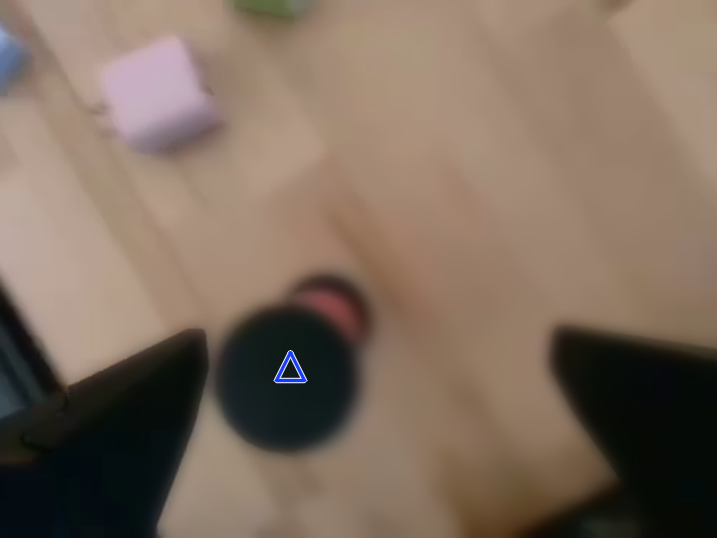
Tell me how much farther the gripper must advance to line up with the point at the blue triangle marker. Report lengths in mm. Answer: roughly 28 mm
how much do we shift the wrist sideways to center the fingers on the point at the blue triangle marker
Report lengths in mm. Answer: left 25 mm
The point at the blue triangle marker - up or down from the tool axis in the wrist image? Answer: down
